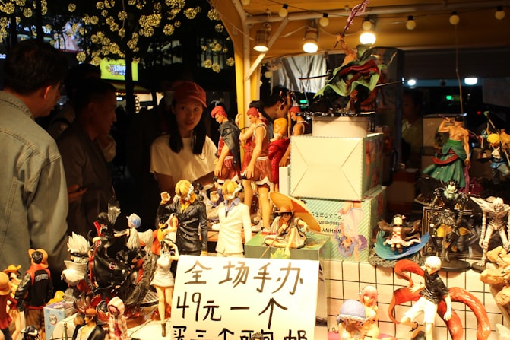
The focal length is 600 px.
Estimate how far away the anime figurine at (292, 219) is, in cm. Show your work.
Edges: (284, 194), (284, 255)
Physical size ≈ 30.2 cm
Size in pixels = 255 - 194 = 61 px
Distance = focal length × physical size / size in pixels = 600 × 30.2 / 61 = 297.0 cm
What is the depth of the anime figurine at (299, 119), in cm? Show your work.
Edges: (297, 106), (298, 135)
Physical size ≈ 20.2 cm
Size in pixels = √((298 - 297)² + (135 - 106)²) = 29 px
Distance = focal length × physical size / size in pixels = 600 × 20.2 / 29 = 417.9 cm
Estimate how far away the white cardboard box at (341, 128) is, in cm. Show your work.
Edges: (312, 126), (369, 126)
Physical size ≈ 31.1 cm
Size in pixels = 369 - 312 = 57 px
Distance = focal length × physical size / size in pixels = 600 × 31.1 / 57 = 327.4 cm
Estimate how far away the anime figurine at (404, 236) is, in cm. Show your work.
Edges: (375, 237), (429, 237)
Physical size ≈ 26.9 cm
Size in pixels = 429 - 375 = 54 px
Distance = focal length × physical size / size in pixels = 600 × 26.9 / 54 = 298.9 cm
